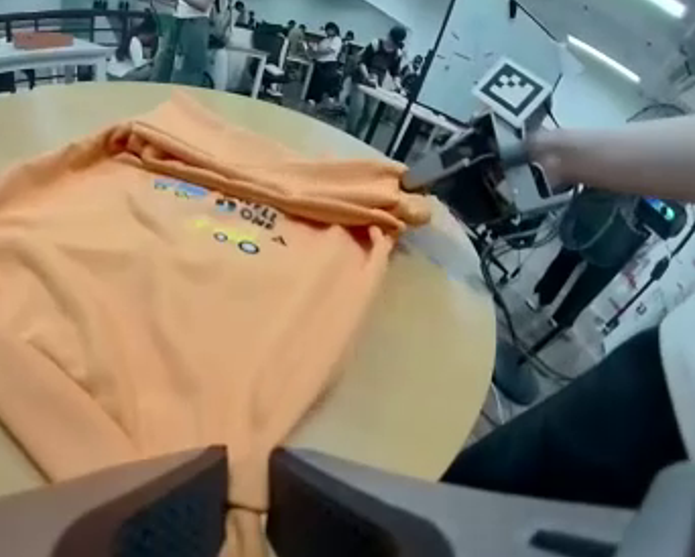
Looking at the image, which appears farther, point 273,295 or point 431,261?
point 431,261

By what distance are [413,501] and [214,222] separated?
8.62 inches

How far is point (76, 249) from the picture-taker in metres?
0.14

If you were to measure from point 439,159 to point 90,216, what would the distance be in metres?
0.35

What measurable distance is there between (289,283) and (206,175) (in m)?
0.14

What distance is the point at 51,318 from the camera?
0.352 feet

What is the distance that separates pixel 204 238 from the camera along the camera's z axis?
20.1 centimetres

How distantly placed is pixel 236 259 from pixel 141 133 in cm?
19.0

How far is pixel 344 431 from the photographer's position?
160mm

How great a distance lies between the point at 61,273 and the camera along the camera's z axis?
0.12 meters

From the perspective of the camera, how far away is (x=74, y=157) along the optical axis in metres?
0.19

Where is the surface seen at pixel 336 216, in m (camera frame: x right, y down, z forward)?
(-0.010, -0.061, 0.302)

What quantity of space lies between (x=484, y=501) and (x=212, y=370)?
0.13 m

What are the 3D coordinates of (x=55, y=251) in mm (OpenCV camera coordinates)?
(-170, -20, 128)

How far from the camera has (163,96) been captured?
0.54 m

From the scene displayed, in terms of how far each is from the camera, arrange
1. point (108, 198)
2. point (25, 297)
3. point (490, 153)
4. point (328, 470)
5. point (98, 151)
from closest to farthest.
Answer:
point (328, 470) → point (25, 297) → point (108, 198) → point (98, 151) → point (490, 153)

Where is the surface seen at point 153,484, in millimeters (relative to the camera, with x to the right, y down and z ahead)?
(-46, 54, 57)

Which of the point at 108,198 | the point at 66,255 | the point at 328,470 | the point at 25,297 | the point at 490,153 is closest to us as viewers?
the point at 328,470

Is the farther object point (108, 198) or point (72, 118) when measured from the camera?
point (72, 118)

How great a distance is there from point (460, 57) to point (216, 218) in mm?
2087

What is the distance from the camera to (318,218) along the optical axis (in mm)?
292

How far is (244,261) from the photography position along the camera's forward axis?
0.664 ft

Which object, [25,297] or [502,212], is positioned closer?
[25,297]
